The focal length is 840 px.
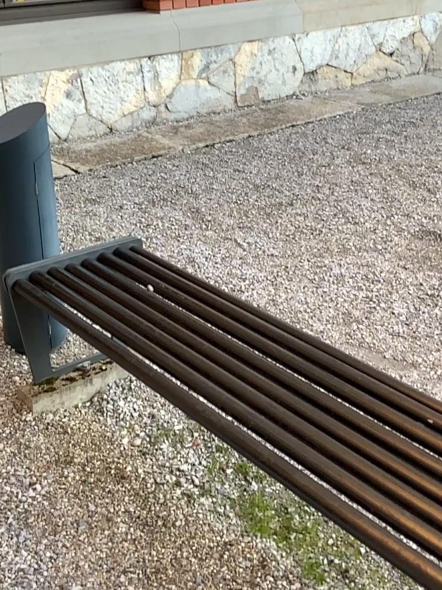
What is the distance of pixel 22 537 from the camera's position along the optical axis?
239 centimetres

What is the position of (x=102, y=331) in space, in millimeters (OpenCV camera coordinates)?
(-349, 106, 2484)

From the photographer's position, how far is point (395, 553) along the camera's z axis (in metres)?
1.66

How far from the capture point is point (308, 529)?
95.0 inches

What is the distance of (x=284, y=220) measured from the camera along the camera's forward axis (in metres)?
4.68

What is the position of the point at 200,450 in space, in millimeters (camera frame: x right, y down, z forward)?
(-65, 498, 2777)

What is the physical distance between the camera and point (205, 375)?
2.24 metres

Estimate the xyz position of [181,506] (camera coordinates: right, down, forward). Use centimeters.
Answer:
(-12, 61, 253)

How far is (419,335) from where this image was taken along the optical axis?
137 inches

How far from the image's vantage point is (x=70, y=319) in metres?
2.57

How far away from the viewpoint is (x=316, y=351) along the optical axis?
2.35 meters

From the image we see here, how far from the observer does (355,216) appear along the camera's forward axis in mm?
4716
